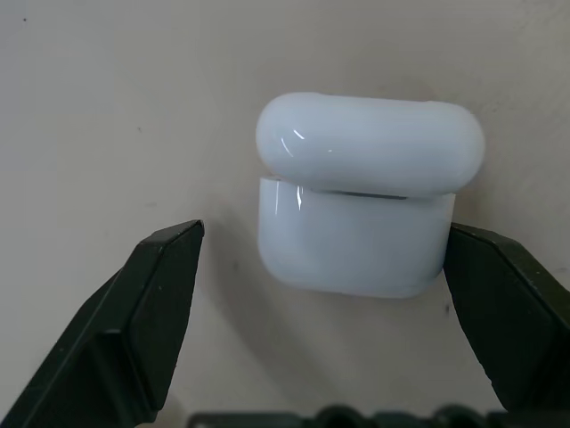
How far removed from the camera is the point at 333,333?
10.2 centimetres

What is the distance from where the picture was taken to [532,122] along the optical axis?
96 mm

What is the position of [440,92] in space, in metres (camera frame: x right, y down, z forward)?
(0.043, -0.034, 0.097)

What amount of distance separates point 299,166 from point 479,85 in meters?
0.062

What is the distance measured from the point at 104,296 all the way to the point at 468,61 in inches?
4.21

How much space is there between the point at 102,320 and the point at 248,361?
0.057 metres

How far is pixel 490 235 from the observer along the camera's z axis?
7.9 centimetres

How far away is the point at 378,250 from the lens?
8.0 centimetres

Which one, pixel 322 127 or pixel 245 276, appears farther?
pixel 245 276

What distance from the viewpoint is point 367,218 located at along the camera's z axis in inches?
3.09

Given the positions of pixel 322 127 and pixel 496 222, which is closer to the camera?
pixel 322 127

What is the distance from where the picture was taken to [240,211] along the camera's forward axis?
0.346 ft

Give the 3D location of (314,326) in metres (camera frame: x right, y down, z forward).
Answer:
(0.009, 0.033, 0.103)

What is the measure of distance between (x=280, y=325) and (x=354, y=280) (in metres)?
0.033

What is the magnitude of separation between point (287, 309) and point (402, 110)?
0.209 feet

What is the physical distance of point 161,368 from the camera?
7.0 centimetres

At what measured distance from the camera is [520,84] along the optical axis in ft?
0.314

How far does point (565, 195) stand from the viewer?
0.314ft

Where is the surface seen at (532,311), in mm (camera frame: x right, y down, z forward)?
(45, 18, 63)

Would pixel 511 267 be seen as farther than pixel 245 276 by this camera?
No
